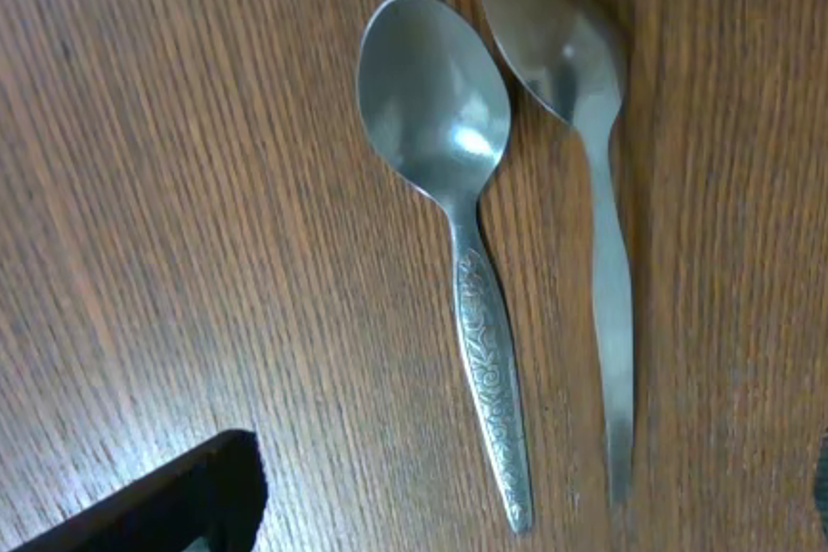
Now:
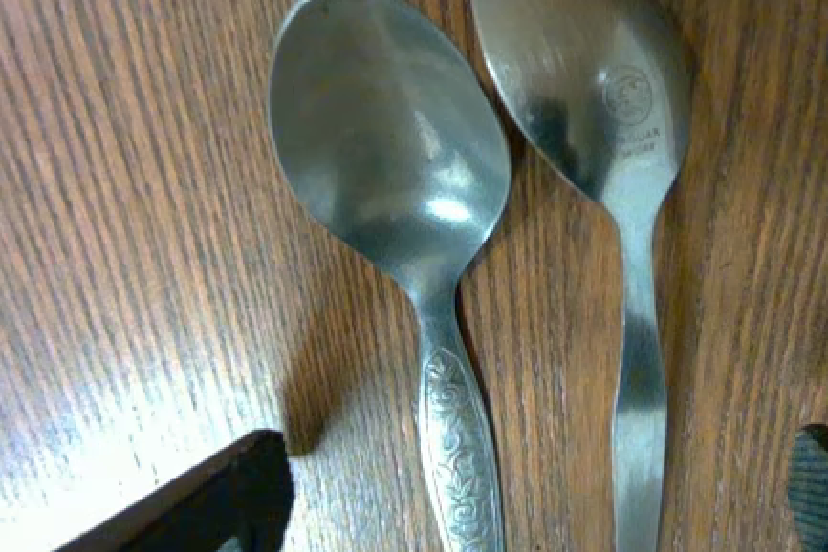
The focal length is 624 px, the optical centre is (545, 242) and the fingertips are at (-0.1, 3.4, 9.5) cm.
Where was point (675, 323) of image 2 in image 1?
[634, 224]
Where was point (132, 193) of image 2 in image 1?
[253, 147]
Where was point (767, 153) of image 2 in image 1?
[686, 98]
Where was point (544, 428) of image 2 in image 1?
[545, 310]
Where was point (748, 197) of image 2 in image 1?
[676, 130]
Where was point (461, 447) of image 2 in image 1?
[485, 325]
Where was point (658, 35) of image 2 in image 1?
[602, 19]
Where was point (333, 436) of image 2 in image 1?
[392, 322]
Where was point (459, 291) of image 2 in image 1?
[478, 206]
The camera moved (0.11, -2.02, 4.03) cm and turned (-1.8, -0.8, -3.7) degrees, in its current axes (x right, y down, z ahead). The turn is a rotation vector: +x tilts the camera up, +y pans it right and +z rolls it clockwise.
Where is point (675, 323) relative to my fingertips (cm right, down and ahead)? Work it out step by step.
Match in image 1: (634, 224)
Lens distortion: small
Without the rotation = (634, 224) rotated by (1.8, 0.8, 3.7) degrees = (645, 210)
Disparity in y = 210 − 323 = -113 px
Pixels from centre = 210 − 242 = -32 px
Depth = (focal length × move down − pixels from centre × move ahead) / disparity = (624 × (-2.02) − (-32) × 4.03) / (-113) = (-1260.48 − (-128.96)) / (-113) = -1131.52 / (-113) = 10.0 cm
Right of the camera = (x − centre x) × depth / focal length = (675 − 545) × 10.0 / 624 = 2.1 cm
Down from the camera = (y − centre y) × depth / focal length = (323 − 242) × 10.0 / 624 = 1.3 cm
Offset = (right, down, depth) − fingertips = (2.1, 1.3, 10.0) − (-0.1, 3.4, 9.5) = (2.2, -2.1, 0.5) cm
Between the fingers? maybe
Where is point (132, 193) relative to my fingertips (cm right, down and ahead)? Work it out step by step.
Match in image 1: (253, 147)
Lens distortion: small
Without the rotation = (253, 147) rotated by (1.8, 0.8, 3.7) degrees = (269, 109)
Disparity in x = 269 − 132 = 137 px
Pixels from centre = 269 − 545 = -276 px
Depth = (focal length × move right − pixels from centre × move ahead) / disparity = (624 × 0.11 − (-276) × 4.03) / 137 = (68.64 − (-1112.28)) / 137 = 1180.92 / 137 = 8.6 cm
Right of the camera = (x − centre x) × depth / focal length = (132 − 545) × 8.6 / 624 = -5.7 cm
Down from the camera = (y − centre y) × depth / focal length = (193 − 242) × 8.6 / 624 = -0.7 cm
Offset = (right, down, depth) − fingertips = (-5.7, -0.7, 8.6) − (-0.1, 3.4, 9.5) = (-5.6, -4.1, -0.9) cm
Between the fingers? no
